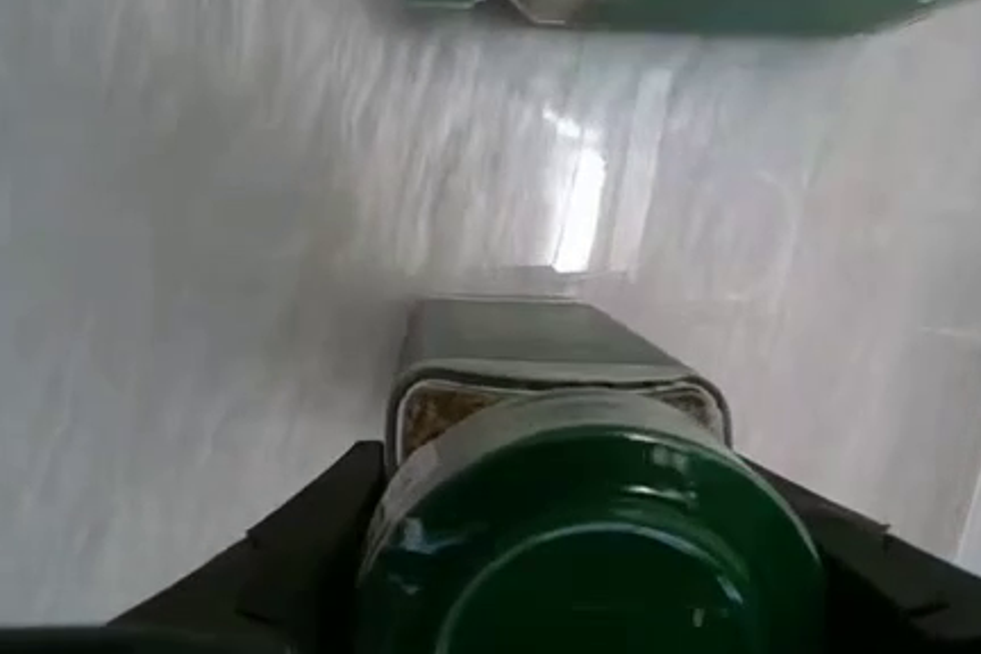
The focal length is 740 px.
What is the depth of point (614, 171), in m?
0.17
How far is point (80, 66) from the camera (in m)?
0.16
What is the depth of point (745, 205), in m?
0.18
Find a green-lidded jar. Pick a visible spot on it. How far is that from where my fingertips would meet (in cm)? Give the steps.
Where the fingertips would meet: pixel (539, 474), depth ≈ 10.9 cm
Green-lidded jar: pixel (591, 571), depth ≈ 6.5 cm
Ahead = object depth − fingertip depth = 6.5 − 10.9 = -4.4 cm
Right of the fingertips ≈ 0.0 cm
Down from the fingertips ≈ 0.1 cm
Distance = √(ahead² + right² + down²) = √((-4.4)² + 0.0² + 0.1²) = 4.4 cm
